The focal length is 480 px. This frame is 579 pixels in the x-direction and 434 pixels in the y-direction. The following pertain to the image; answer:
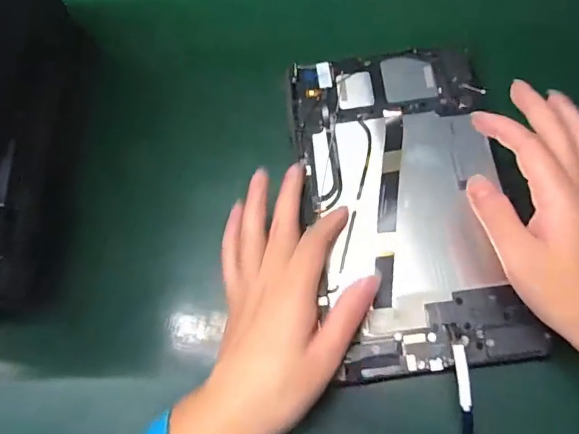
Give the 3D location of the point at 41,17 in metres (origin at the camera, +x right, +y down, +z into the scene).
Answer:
(-0.191, -0.157, 0.378)

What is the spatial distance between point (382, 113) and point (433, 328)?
16.0 centimetres

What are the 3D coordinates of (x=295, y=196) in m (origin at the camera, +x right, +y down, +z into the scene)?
(0.006, -0.015, 0.326)

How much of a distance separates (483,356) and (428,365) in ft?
0.115

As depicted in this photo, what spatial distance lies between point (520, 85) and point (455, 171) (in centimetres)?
7.7

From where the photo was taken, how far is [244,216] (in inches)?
12.75

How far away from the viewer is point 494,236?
0.265 meters

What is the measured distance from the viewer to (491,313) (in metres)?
0.305

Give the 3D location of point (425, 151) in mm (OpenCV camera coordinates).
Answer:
(104, -49, 346)

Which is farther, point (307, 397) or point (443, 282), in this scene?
point (443, 282)

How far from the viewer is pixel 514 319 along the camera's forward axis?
0.302 meters

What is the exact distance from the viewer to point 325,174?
1.161ft

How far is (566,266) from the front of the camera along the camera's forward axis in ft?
0.818

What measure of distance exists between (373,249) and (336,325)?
6.7 cm

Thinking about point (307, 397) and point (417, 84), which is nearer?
point (307, 397)

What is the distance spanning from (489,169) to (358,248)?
0.112m

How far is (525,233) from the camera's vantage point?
258 millimetres

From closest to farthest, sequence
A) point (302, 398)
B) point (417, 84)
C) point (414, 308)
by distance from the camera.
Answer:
point (302, 398), point (414, 308), point (417, 84)

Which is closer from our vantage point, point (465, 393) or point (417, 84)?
point (465, 393)

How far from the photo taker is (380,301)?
12.71 inches

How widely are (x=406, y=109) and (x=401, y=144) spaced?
1.18 inches

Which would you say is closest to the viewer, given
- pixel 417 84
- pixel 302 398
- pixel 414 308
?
pixel 302 398

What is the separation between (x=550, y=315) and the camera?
0.830 feet
